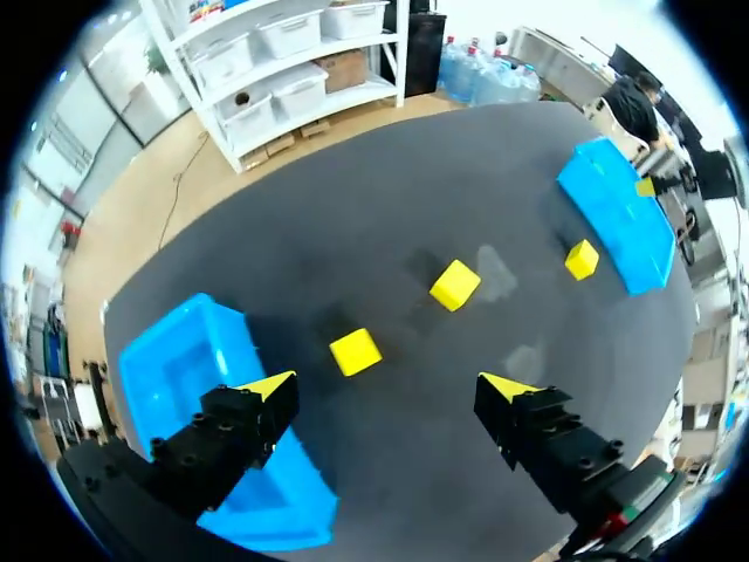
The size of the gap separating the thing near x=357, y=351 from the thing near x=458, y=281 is 7 centimeters.
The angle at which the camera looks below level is 73°.
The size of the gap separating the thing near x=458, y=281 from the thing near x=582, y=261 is 14 centimeters.
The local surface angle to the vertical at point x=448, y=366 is 90°.
